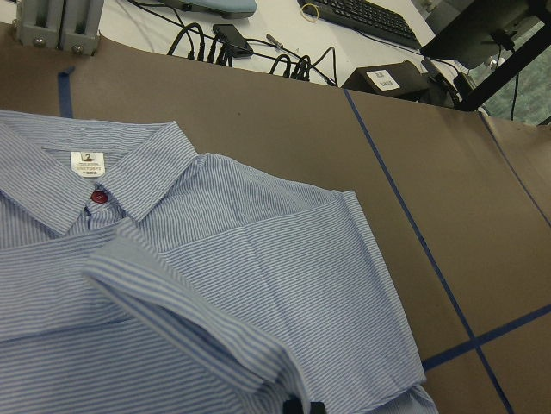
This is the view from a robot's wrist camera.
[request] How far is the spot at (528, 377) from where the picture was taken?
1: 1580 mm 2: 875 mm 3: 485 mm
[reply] 3
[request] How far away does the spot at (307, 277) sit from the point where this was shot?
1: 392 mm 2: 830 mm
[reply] 1
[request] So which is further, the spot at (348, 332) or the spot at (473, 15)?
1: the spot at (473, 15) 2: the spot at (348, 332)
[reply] 1
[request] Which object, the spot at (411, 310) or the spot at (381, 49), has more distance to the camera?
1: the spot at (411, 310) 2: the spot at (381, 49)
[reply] 2
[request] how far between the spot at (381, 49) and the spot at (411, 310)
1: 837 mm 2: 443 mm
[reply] 1
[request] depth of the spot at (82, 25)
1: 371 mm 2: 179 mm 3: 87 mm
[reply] 1
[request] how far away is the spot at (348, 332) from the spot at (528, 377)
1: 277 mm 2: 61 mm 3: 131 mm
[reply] 1
